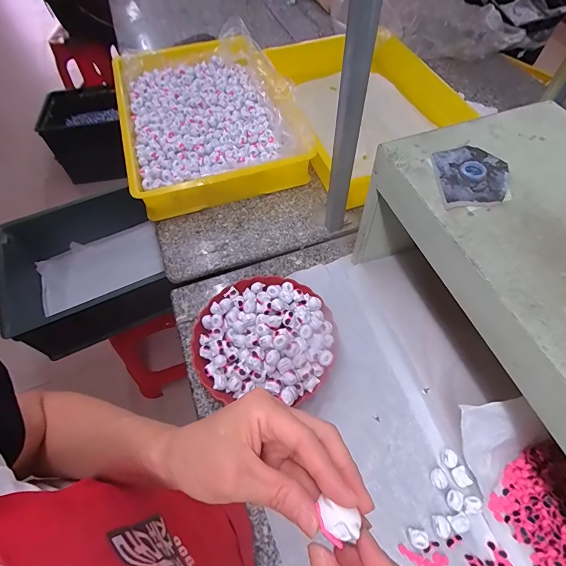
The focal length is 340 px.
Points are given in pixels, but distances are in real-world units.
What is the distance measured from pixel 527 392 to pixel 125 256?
1096mm

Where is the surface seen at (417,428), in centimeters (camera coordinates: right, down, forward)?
(21.7, 23.4, 55.4)

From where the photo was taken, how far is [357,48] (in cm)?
45.4

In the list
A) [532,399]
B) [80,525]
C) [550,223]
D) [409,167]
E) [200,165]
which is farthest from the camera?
[200,165]

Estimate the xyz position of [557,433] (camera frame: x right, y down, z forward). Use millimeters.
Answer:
(256, 140, 321)

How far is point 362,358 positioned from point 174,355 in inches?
31.09

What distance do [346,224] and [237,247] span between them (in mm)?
251

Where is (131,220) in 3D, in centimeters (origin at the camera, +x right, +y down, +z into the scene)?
(-47.6, -19.5, 108.2)

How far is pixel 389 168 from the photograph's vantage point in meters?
0.472

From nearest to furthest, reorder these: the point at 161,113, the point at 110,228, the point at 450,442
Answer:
the point at 450,442, the point at 161,113, the point at 110,228

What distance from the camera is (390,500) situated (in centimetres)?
50.5

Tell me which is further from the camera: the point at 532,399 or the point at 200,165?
the point at 200,165

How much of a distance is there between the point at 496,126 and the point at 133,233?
0.998 m

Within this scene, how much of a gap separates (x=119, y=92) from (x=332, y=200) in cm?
74.5

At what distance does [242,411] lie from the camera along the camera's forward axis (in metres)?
0.216

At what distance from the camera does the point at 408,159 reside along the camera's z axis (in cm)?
46.3

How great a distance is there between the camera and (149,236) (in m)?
1.118

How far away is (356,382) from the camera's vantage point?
59.4cm

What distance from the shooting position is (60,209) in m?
0.973

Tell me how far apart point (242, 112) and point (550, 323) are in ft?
2.795

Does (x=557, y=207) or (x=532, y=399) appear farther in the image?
(x=557, y=207)

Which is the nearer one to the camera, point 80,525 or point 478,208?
point 80,525

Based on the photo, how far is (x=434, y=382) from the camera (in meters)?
0.576
